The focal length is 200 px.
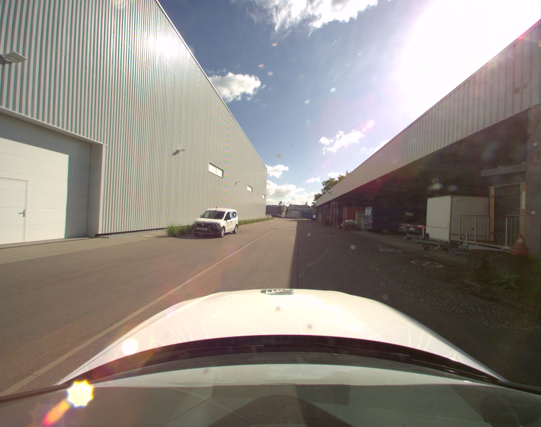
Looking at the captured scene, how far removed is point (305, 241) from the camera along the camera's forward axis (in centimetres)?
1171

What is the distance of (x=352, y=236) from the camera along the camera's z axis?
14.9 meters

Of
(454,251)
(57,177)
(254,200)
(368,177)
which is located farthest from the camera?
(254,200)

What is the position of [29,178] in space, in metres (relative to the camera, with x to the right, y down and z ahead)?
(-9.13, -1.26, 7.56)

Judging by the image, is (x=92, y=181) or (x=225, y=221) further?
(x=225, y=221)

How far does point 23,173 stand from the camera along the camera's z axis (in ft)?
24.1

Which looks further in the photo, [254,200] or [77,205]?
[254,200]

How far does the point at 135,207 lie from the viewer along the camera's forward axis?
11691 mm

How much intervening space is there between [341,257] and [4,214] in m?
11.7

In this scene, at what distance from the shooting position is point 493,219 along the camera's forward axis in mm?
7329

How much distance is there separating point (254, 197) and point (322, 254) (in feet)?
119

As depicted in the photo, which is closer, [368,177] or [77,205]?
[77,205]

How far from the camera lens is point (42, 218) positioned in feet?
26.2

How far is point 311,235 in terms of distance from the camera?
48.2ft

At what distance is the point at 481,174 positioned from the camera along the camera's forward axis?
747 cm

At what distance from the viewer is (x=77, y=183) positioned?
921cm

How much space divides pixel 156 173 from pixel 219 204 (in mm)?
11138

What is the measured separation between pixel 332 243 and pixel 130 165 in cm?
1200

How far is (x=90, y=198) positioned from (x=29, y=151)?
2.70 metres

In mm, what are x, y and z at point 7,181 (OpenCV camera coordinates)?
(-9210, -1048, 6997)

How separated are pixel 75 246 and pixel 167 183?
787cm

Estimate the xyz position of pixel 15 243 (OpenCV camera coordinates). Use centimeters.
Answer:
(-925, 108, 723)

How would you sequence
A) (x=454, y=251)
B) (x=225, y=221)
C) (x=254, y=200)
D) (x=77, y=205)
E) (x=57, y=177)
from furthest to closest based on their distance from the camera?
1. (x=254, y=200)
2. (x=225, y=221)
3. (x=77, y=205)
4. (x=57, y=177)
5. (x=454, y=251)
